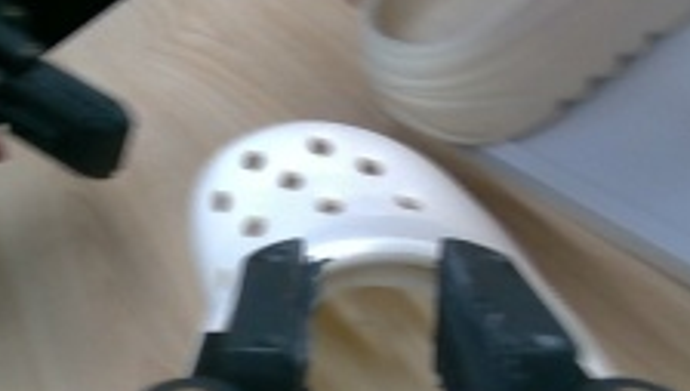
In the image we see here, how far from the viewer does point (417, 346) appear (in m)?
0.238

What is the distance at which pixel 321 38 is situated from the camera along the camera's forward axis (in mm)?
389

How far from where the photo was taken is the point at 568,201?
0.819 feet

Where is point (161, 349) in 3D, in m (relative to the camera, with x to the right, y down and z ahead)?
(-0.079, 0.066, 0.280)

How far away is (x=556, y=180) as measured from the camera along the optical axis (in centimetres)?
25.5

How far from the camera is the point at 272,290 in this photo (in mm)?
93

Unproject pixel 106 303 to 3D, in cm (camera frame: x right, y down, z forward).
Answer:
(-11.3, 5.1, 31.0)

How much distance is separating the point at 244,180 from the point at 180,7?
31.2cm

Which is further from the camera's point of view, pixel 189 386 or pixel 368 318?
pixel 368 318

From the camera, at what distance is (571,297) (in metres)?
0.232

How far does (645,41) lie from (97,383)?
0.268 meters

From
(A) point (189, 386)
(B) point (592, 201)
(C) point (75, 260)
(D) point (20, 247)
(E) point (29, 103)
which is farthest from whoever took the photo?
(D) point (20, 247)

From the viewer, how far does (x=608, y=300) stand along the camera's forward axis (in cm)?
22.7

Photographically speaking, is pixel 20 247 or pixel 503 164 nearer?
pixel 503 164

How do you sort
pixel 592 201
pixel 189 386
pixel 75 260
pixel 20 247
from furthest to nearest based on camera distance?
pixel 20 247 → pixel 75 260 → pixel 592 201 → pixel 189 386

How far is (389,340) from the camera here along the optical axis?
243mm

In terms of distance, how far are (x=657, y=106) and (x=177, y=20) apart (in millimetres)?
323

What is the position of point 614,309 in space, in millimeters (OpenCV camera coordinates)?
(90, 38, 224)

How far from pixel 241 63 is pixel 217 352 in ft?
1.117

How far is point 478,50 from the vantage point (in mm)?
244

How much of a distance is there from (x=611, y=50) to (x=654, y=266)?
8.9 cm

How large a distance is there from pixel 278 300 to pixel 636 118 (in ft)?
0.700
